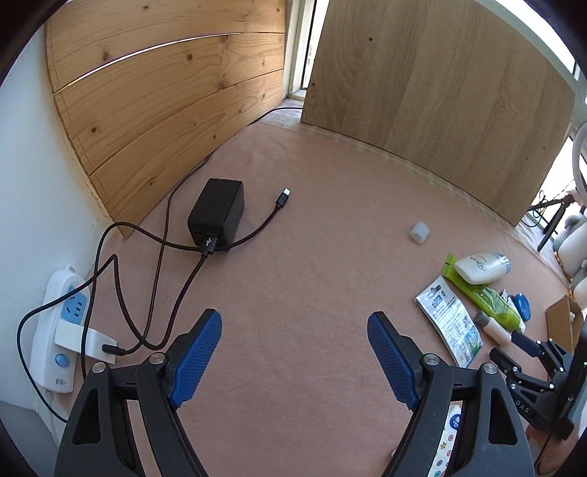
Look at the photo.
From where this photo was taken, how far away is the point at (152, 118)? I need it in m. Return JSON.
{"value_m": 0.193}
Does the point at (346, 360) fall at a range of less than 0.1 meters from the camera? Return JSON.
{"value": false}
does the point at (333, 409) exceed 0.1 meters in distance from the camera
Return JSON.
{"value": true}
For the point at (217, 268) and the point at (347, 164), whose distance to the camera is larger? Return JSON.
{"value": "point at (347, 164)"}
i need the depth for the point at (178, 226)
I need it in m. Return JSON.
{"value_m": 0.250}
